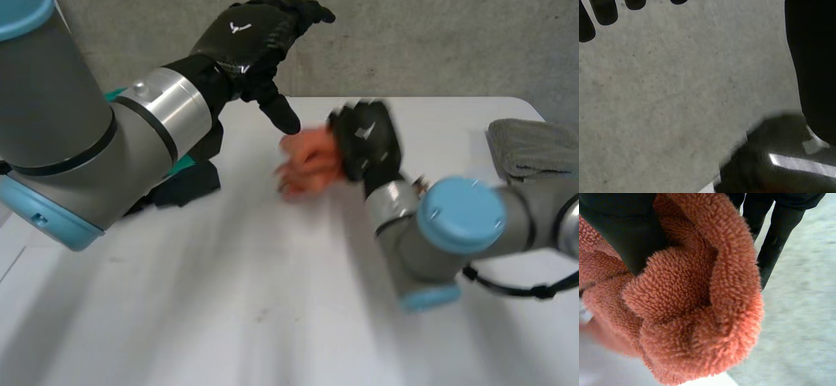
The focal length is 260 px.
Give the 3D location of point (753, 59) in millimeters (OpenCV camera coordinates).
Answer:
(188, -154, 1106)

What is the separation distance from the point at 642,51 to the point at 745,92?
0.450 meters

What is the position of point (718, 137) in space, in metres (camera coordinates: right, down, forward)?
(0.037, 0.139, 0.881)

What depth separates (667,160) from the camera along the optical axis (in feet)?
2.389

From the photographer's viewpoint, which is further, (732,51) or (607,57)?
(732,51)

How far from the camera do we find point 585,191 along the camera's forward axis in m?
0.565

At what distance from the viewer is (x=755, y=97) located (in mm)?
1060

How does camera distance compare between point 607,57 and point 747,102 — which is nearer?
point 607,57

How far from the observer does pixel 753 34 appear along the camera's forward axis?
1.142m

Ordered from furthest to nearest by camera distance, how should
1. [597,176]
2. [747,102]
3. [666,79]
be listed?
[747,102] > [666,79] > [597,176]

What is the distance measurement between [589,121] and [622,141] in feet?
0.320

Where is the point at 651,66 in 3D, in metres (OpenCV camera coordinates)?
(-0.164, -0.087, 0.755)

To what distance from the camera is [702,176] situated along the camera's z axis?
31.56 inches

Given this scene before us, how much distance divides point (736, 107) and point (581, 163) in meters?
0.571

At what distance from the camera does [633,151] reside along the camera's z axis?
66.3 cm

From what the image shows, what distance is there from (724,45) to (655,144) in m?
0.479

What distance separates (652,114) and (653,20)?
0.287 m

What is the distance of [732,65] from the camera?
3.289ft

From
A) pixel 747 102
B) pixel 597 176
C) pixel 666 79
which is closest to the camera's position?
pixel 597 176

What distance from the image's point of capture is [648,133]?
0.704 metres

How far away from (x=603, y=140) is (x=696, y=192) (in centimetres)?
32.4

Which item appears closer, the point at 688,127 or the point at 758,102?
the point at 688,127

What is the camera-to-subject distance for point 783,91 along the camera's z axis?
121.2 cm
